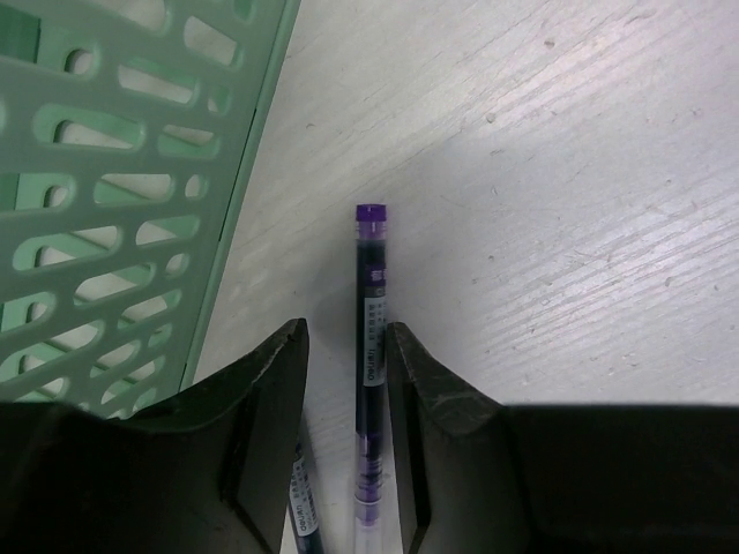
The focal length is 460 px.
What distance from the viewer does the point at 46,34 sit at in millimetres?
144

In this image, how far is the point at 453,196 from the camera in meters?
0.137

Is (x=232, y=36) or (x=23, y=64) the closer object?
(x=23, y=64)

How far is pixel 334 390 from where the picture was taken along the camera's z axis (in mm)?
159

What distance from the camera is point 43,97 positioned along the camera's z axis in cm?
7.0

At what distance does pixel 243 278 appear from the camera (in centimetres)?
15.7

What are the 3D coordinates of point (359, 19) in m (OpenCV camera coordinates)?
(0.000, -0.077, 0.132)

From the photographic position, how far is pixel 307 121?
141 mm

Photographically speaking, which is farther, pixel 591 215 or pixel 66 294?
pixel 591 215

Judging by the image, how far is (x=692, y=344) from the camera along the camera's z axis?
13.2 cm

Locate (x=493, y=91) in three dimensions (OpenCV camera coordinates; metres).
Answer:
(0.038, -0.054, 0.128)

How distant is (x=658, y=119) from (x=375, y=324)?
0.098 m

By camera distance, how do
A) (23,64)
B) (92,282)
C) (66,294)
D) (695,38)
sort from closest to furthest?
(23,64) → (66,294) → (695,38) → (92,282)

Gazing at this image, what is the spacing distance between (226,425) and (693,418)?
0.063 meters

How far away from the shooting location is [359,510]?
0.545 feet

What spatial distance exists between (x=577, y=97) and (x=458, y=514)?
0.115 meters

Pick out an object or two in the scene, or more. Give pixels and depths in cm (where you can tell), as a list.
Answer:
- purple pen (370, 300): 14.3 cm
- green rack (104, 196)

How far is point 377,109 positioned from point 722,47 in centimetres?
9.0
